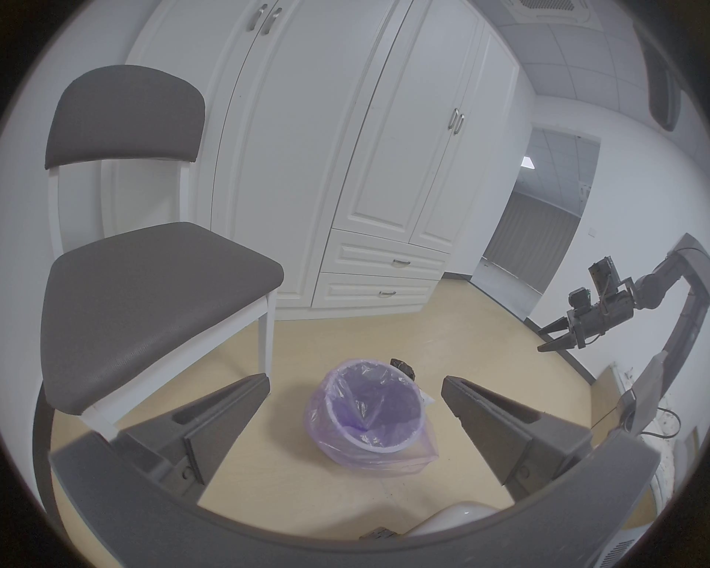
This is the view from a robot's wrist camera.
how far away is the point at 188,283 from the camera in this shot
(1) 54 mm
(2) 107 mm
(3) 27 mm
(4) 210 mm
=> 4
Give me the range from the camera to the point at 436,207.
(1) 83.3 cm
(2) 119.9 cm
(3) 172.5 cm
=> 1
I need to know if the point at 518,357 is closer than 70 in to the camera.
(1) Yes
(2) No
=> 1
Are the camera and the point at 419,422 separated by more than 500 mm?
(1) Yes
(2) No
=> 2
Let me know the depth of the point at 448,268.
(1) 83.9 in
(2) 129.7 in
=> 1
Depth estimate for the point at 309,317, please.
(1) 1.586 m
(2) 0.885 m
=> 2
